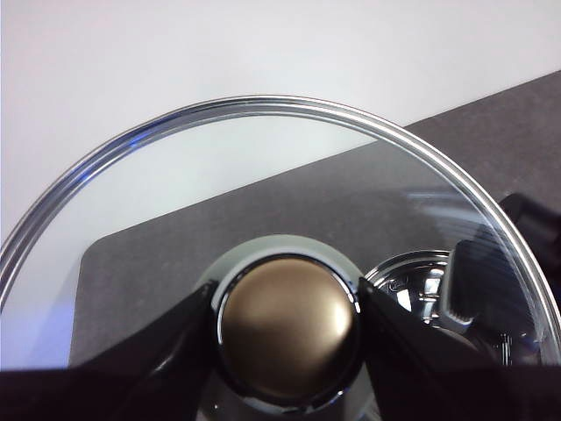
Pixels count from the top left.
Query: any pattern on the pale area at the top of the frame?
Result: No, it looks plain
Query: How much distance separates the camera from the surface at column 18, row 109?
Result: about 691 mm
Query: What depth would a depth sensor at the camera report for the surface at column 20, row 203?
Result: about 799 mm
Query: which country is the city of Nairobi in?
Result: Kenya
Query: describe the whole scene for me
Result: A clear glass lid with a shiny metal rim and a round brownish knob fills most of the view, with dark gripper parts blurred around the knob. Behind it is a dark grey-brown surface with a rounded corner, next to a plain pale area. A shiny round metal object is partly visible on the right, behind a black part.
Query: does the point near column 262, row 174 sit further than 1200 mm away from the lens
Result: no
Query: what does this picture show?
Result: A close wrist-camera view of a clear, metal-rimmed lid with a round knob, above a dark surface.
